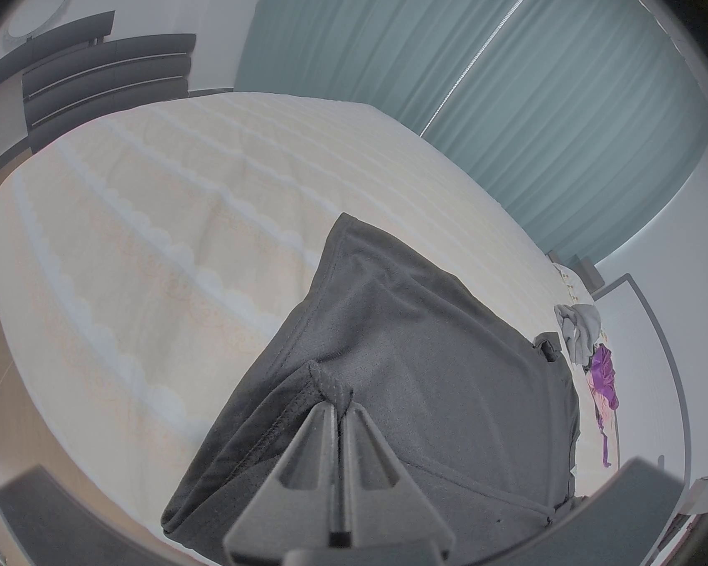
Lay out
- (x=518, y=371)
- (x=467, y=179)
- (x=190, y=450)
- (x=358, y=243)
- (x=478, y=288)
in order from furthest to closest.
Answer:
(x=467, y=179), (x=478, y=288), (x=518, y=371), (x=358, y=243), (x=190, y=450)

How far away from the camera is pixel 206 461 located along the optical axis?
0.072 metres

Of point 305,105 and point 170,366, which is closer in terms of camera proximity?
point 170,366

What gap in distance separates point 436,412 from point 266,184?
27.3cm

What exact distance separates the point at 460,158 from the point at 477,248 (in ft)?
3.983

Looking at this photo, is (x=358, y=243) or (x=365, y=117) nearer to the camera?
(x=358, y=243)

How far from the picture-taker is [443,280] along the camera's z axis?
23.2 cm

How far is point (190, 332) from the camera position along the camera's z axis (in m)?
0.109

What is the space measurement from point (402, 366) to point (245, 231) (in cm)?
17.0

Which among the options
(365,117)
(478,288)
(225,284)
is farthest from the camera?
(365,117)

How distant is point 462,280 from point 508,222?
0.806 m

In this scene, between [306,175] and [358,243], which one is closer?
[358,243]

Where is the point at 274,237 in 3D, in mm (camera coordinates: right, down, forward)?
(-69, -40, 179)

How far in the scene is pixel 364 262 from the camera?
0.200 m

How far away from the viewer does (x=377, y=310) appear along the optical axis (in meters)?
0.177

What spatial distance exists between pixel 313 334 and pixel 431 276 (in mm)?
148

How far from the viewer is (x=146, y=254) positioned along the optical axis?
0.373ft

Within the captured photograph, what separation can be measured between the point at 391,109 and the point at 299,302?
1598 mm

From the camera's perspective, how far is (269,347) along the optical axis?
0.418 feet

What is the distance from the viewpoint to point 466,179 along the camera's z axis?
2.916 feet

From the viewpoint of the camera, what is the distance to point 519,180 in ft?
3.835

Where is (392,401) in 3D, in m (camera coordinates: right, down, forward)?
(0.028, 0.083, 0.140)

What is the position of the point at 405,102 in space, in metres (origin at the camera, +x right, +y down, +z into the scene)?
(0.350, -1.169, 1.150)
